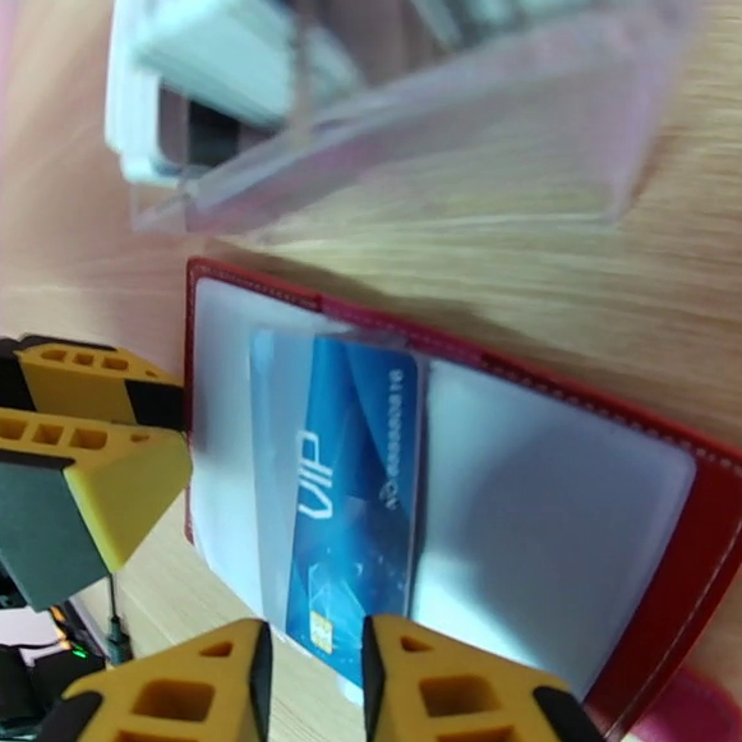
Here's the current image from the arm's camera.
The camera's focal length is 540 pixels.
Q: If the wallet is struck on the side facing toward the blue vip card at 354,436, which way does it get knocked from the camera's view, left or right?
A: right
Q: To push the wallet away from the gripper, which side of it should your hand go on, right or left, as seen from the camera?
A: left
